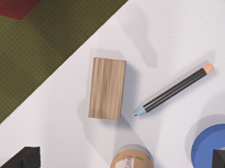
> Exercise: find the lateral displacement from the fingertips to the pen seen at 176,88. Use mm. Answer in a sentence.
I need to move sideways to line up with the pen seen at 176,88, and the move is 42 mm to the right.
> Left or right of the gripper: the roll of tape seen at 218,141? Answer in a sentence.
In the photo, the roll of tape seen at 218,141 is found to the right of the gripper.
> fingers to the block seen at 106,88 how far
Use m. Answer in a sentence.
The distance separating the block seen at 106,88 from the fingertips is 0.093 m.
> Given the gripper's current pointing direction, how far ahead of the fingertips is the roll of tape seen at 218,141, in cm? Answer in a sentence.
The forward offset of the roll of tape seen at 218,141 from the gripper's fingertips along the approach axis is 8.2 cm.
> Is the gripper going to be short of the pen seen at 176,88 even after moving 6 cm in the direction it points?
yep
